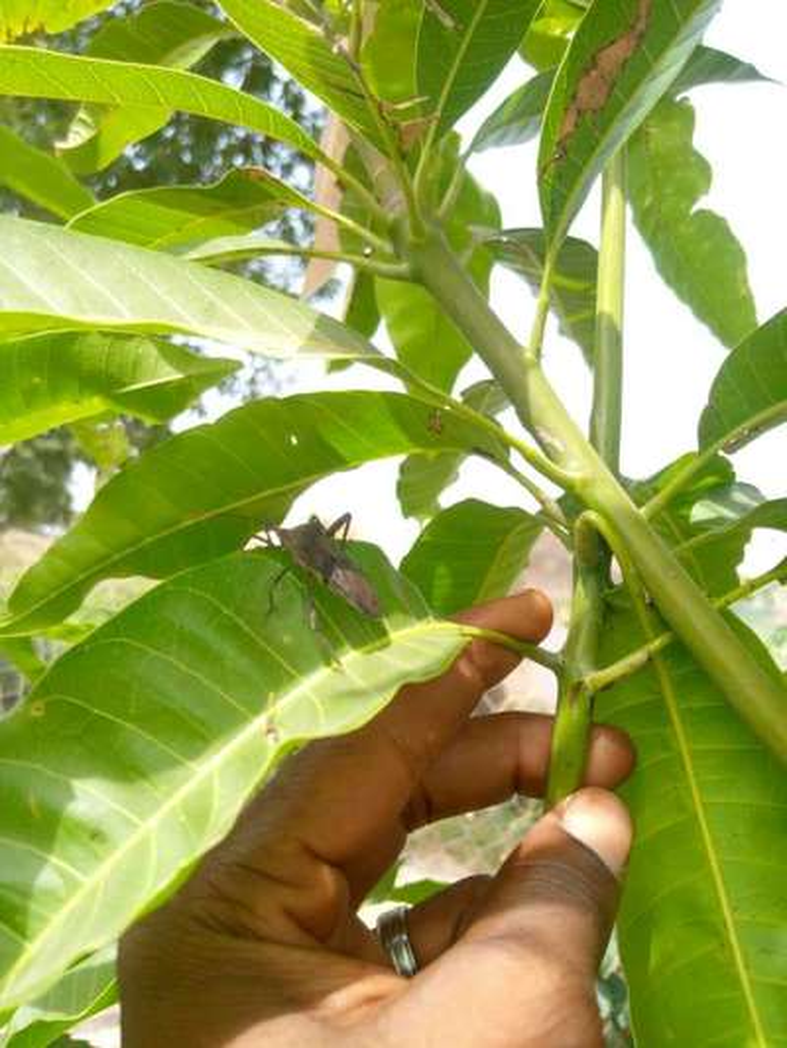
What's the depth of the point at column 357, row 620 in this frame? 473 millimetres.
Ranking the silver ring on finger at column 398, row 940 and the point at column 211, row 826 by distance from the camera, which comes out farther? The silver ring on finger at column 398, row 940.
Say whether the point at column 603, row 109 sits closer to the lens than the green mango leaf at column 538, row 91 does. Yes.
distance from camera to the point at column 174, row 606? 452 millimetres.
